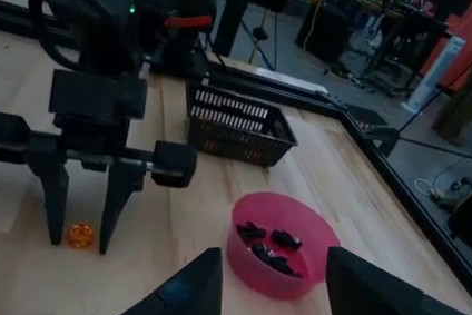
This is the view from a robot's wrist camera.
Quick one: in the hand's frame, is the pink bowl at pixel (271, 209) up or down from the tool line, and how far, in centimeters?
Go 9.9 cm down.
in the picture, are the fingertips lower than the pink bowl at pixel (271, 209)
Yes.
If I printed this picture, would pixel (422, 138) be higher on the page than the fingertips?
Yes.
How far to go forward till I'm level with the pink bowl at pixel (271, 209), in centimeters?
Around 28.2 cm to go.
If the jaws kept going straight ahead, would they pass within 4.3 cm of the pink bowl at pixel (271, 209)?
no
